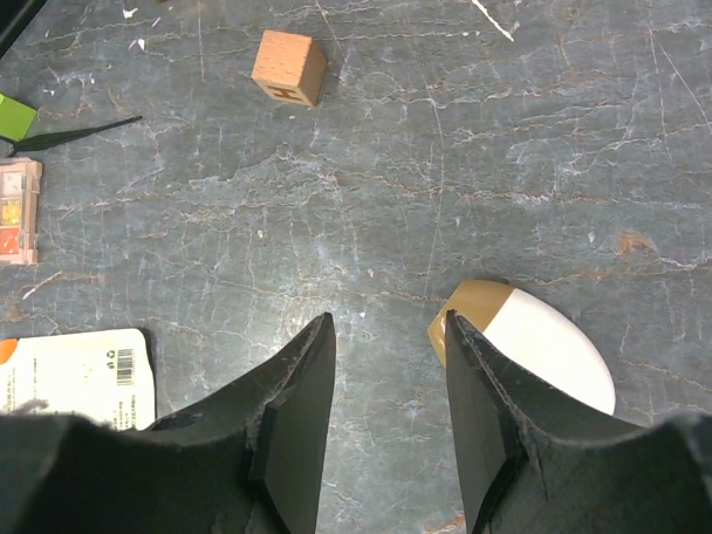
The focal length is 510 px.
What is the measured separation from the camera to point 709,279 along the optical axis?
248 mm

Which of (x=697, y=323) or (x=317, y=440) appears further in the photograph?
(x=697, y=323)

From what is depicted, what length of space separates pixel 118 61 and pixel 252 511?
0.36m

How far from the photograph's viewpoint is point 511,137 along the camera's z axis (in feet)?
0.92

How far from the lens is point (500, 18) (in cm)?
28.9

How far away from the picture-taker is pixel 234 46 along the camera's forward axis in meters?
0.33

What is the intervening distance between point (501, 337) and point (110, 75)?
0.31 m

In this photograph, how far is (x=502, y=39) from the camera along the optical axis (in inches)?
11.33

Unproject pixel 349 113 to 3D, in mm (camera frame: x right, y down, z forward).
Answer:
(-3, -93, 306)

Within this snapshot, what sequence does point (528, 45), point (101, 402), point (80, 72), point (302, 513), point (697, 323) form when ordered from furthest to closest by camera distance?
1. point (80, 72)
2. point (101, 402)
3. point (528, 45)
4. point (697, 323)
5. point (302, 513)

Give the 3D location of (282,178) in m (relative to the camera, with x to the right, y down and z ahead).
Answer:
(-0.044, -0.054, 0.313)

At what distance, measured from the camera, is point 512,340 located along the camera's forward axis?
0.25m

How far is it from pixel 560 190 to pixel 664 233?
0.192 ft

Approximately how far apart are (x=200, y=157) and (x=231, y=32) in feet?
0.28

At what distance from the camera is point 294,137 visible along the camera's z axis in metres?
0.31

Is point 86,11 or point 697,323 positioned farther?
point 86,11

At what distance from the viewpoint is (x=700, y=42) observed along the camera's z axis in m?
0.26

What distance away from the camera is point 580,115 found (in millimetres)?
273

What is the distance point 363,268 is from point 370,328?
3.5 centimetres

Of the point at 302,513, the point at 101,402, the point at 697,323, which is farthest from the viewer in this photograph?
the point at 101,402

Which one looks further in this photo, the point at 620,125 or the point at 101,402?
the point at 101,402

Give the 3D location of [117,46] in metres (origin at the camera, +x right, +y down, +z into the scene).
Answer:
(-0.160, -0.149, 0.352)

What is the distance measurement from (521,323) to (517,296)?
0.01m
